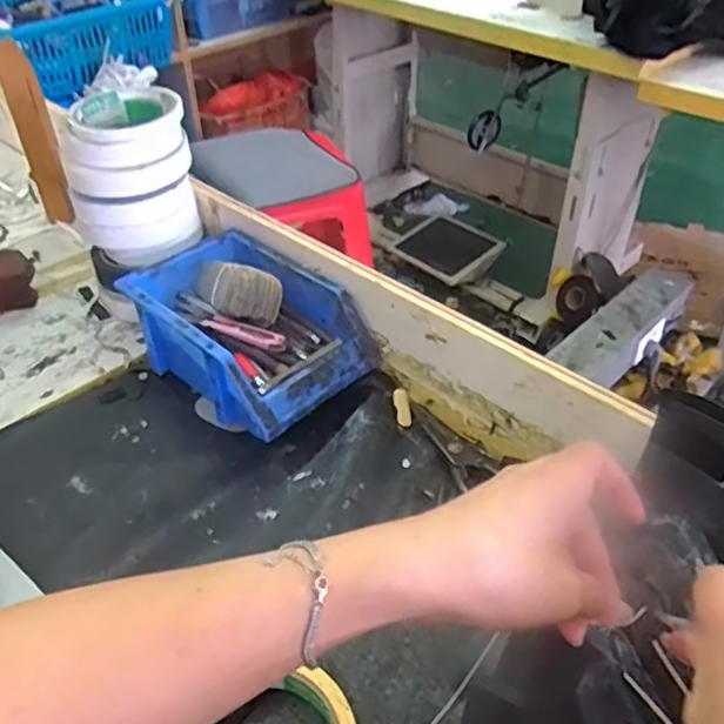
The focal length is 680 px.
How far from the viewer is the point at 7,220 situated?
816 mm

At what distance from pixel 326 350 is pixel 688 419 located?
10.46 inches

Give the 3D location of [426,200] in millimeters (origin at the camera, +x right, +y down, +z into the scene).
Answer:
(269, -680, 2872)

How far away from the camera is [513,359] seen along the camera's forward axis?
1.501 ft

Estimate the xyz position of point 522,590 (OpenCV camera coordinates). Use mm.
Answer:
(61, 87, 259)

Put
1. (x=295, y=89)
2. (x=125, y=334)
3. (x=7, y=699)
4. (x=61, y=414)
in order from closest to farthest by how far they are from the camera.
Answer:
1. (x=7, y=699)
2. (x=61, y=414)
3. (x=125, y=334)
4. (x=295, y=89)

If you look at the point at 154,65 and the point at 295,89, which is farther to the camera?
the point at 295,89

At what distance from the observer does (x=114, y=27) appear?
1.851 meters

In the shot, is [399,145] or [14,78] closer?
[14,78]

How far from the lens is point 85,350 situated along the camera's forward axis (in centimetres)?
60.4

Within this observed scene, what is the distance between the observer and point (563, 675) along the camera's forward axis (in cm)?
32.0

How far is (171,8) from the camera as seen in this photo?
6.516 ft

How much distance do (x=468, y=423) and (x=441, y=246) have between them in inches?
72.76

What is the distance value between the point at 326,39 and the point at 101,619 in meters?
2.409

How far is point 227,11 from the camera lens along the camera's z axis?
2.272 m

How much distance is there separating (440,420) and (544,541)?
26.0 centimetres

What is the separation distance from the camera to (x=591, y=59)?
1.434 metres

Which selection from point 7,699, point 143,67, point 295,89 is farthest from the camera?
point 295,89

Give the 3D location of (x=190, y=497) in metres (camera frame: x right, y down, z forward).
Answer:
(-0.119, 0.094, 0.474)

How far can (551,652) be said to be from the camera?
33.0cm

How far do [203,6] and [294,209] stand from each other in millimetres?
950

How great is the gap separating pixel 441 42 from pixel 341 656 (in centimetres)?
207.4

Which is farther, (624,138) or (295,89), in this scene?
(295,89)
